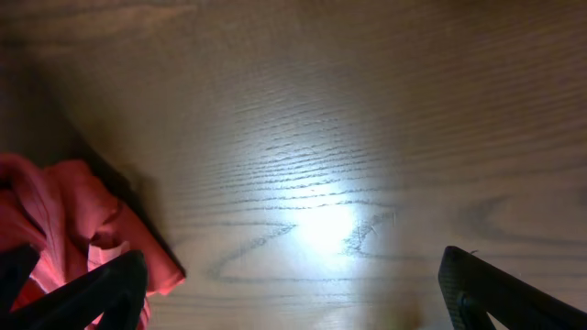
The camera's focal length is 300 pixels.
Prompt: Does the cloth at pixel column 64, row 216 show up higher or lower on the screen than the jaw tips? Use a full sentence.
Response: The cloth at pixel column 64, row 216 is higher in the image.

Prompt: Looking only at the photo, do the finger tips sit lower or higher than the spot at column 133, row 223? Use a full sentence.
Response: In the photo, the finger tips appear lower than the spot at column 133, row 223.

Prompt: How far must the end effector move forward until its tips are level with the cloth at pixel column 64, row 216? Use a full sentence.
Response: Looking down the gripper's axis, the fingertips are behind the cloth at pixel column 64, row 216 by 123 mm.

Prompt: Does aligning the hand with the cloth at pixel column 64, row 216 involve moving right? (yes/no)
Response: No

